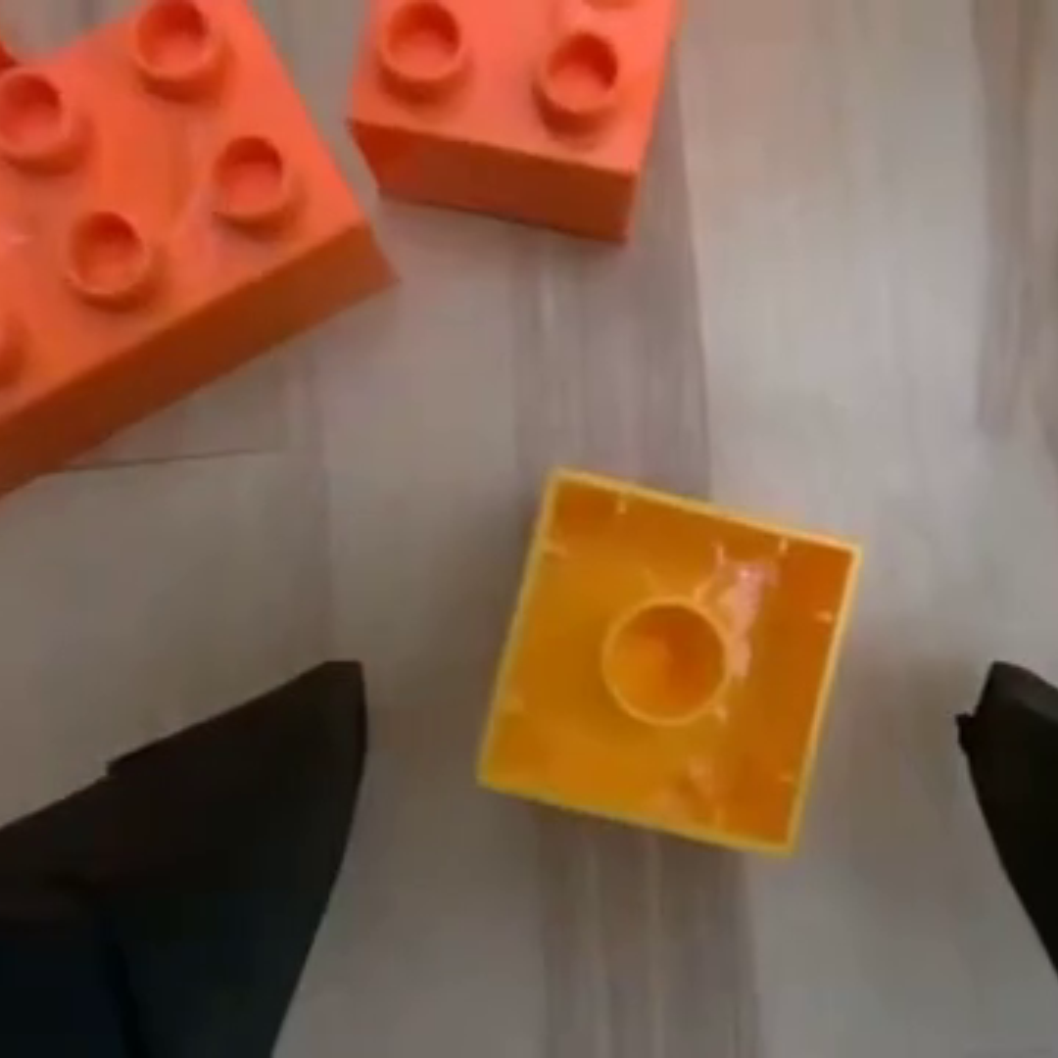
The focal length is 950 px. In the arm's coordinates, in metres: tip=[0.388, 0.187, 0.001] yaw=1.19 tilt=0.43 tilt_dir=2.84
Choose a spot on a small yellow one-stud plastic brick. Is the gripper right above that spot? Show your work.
Small yellow one-stud plastic brick: pixel (668, 662)
Spot straight below the gripper: (676, 695)
Offset right in the image ≈ -0.002 m
Offset up in the image ≈ 0.005 m
Image right, in the arm's axes = (cos(yaw), sin(yaw)) = (cos(1.19), sin(1.19)) = (0.372, 0.928)
Image up, in the arm's axes = (-sin(yaw), cos(yaw)) = (-0.928, 0.372)
Move = offset right × image right + offset up × image up = -0.002 × (0.372, 0.928) + 0.005 × (-0.928, 0.372) = (-0.005, 0.000) m
Goal = tip + move = (0.388, 0.187) + (-0.005, 0.000) = (0.383, 0.187) m
Length of the move = √((-0.005)² + 0.000²) = 0.005 m
Lined up (within 0.02 m)? 0.005 < 0.02, so yes
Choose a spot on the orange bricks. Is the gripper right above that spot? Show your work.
Orange bricks: pixel (27, 248)
Spot straight below the gripper: (676, 695)
Offset right in the image ≈ -0.066 m
Offset up in the image ≈ 0.046 m
Image right, in the arm's axes = (cos(yaw), sin(yaw)) = (cos(1.19), sin(1.19)) = (0.372, 0.928)
Image up, in the arm's axes = (-sin(yaw), cos(yaw)) = (-0.928, 0.372)
Move = offset right × image right + offset up × image up = -0.066 × (0.372, 0.928) + 0.046 × (-0.928, 0.372) = (-0.067, -0.044) m
Goal = tip + move = (0.388, 0.187) + (-0.067, -0.044) = (0.321, 0.143) m
Length of the move = √((-0.067)² + (-0.044)²) = 0.080 m
Lined up (within 0.02 m)? 0.080 ≥ 0.02, so no
